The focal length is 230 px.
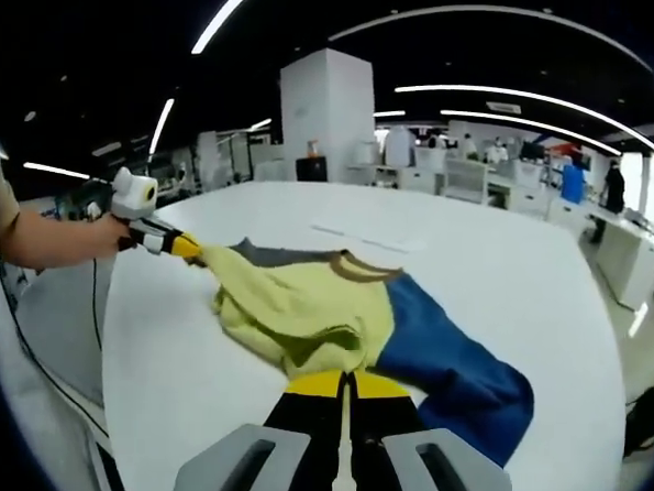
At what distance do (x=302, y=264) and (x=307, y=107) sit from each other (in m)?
3.128

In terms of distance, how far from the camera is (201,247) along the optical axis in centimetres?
33.1

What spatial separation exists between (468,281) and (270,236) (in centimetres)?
46.9

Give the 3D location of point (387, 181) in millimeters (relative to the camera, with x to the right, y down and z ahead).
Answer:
(758, -827, 2821)

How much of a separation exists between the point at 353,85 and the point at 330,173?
4.668 ft

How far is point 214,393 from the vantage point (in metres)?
0.183

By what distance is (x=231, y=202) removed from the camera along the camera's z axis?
1137mm

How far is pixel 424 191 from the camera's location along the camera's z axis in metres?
2.173

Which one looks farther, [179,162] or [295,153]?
[179,162]

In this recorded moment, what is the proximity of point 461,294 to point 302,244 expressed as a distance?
0.342 metres

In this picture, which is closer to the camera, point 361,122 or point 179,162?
point 361,122

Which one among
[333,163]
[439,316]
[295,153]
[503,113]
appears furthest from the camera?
[503,113]

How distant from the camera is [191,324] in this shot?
0.287 metres

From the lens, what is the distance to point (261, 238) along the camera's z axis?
0.587 metres

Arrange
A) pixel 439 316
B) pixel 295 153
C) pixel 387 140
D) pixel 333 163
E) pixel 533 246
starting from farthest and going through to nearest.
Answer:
pixel 295 153
pixel 333 163
pixel 387 140
pixel 533 246
pixel 439 316

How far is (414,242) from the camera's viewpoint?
48.5 centimetres

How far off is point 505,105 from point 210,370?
279.71 inches

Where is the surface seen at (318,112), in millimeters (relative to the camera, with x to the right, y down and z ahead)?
(-137, -1775, 2756)

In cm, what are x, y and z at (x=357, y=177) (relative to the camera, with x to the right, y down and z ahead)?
(40.1, -90.3, 299.6)

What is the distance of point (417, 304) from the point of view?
0.287 metres

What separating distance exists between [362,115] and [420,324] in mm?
3465

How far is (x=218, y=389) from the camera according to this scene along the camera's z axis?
0.188 meters

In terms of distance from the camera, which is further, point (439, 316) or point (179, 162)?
point (179, 162)
